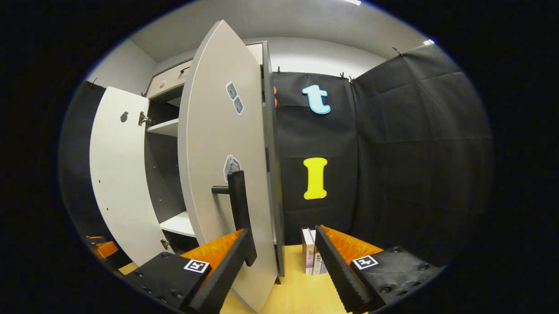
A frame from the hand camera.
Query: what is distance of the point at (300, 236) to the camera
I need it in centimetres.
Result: 96.8 cm
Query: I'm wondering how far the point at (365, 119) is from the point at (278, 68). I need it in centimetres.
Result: 82.2 cm
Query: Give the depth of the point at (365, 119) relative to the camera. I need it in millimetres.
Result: 921 mm
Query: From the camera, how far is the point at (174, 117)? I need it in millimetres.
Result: 587 mm
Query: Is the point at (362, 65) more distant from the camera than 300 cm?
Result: No
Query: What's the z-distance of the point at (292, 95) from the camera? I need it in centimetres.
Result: 99.2 cm
